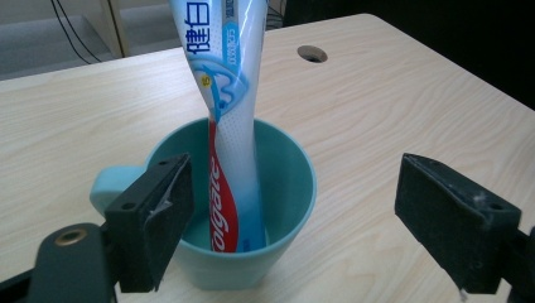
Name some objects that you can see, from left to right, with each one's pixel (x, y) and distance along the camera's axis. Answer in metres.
Colgate toothpaste tube: [221, 41]; 0.118 m
teal cup: [288, 182]; 0.171 m

